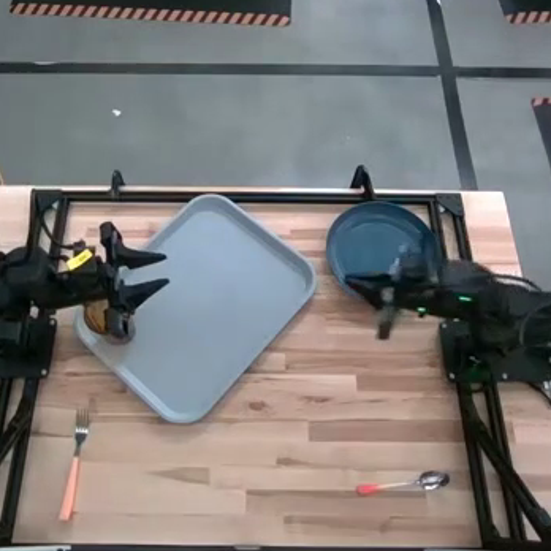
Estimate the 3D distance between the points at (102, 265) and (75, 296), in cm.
6.2
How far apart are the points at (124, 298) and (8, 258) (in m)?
0.17
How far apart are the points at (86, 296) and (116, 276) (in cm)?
5.4
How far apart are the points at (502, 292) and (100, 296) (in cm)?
63.3
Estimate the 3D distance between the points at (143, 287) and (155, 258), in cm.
5.2
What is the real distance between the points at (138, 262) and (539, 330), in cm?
68.9
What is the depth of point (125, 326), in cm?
77.6
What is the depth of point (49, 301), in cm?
76.4
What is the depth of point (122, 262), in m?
0.80
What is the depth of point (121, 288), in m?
0.74
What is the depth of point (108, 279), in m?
0.78
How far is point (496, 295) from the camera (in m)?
0.81
